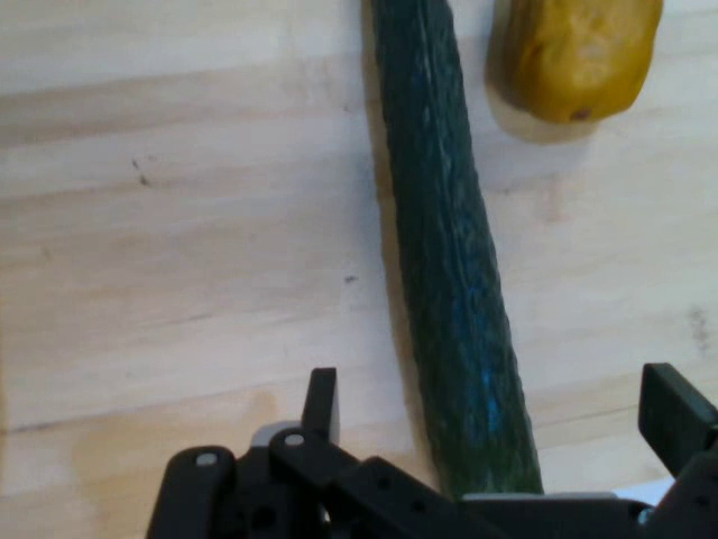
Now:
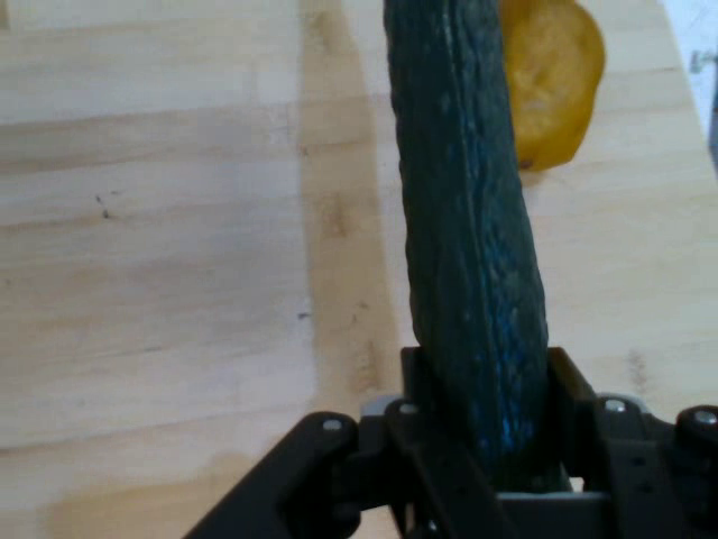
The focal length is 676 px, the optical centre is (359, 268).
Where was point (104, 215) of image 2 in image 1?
[142, 180]
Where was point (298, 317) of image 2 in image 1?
[346, 281]
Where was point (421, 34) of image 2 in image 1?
moved
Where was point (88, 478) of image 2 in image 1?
[140, 450]
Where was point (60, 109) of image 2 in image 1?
[89, 71]
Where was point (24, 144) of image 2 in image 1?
[55, 108]
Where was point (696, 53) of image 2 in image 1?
out of view
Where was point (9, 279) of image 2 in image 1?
[48, 249]
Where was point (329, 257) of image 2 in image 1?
[374, 219]
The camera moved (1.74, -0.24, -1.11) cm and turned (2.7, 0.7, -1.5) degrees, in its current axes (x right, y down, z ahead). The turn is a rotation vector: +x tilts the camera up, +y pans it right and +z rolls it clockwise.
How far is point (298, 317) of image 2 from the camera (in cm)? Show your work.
Match in image 1: (346, 281)
Lens distortion: small
Without the rotation = (346, 281) rotated by (-2.7, -0.7, 1.5) degrees = (337, 312)
Parallax in x = 337 - 298 = 39 px
Pixels from centre = 337 - 359 = -22 px
Depth = (focal length * move right - pixels from centre * move ahead) / parallax = (676 * 1.74 - (-22) * (-1.11)) / 39 = (1176.24 - 24.42) / 39 = 1151.82 / 39 = 29.5 cm
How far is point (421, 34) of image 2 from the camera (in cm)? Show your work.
Match in image 1: it moved, so can't triangulate
Depth ~ 16.2 cm
